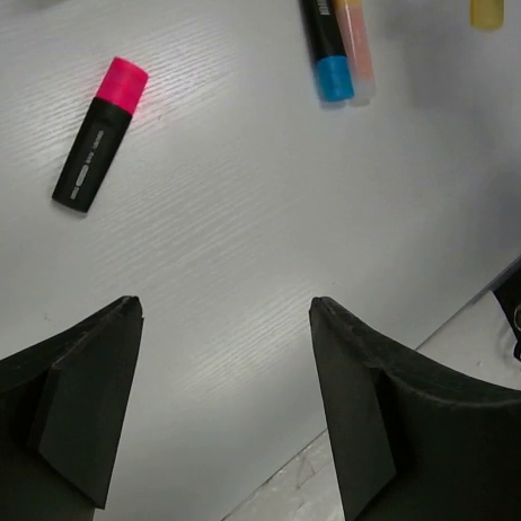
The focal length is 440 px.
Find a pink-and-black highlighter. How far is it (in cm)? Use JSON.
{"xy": [108, 117], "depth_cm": 28.7}
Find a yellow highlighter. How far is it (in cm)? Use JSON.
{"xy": [489, 16], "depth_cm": 34.6}
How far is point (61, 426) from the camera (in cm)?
8.6
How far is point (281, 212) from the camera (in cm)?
34.8
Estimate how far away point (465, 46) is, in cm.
43.2
